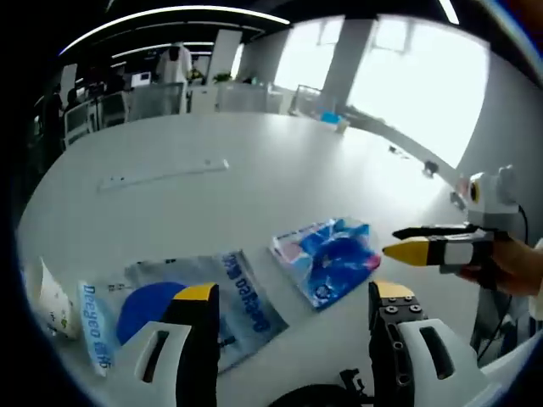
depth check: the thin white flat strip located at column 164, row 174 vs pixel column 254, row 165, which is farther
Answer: pixel column 254, row 165
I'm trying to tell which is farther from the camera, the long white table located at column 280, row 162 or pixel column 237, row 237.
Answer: the long white table located at column 280, row 162
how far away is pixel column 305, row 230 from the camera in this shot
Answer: approximately 26.1 cm
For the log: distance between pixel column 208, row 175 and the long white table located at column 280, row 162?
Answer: approximately 17.6 cm
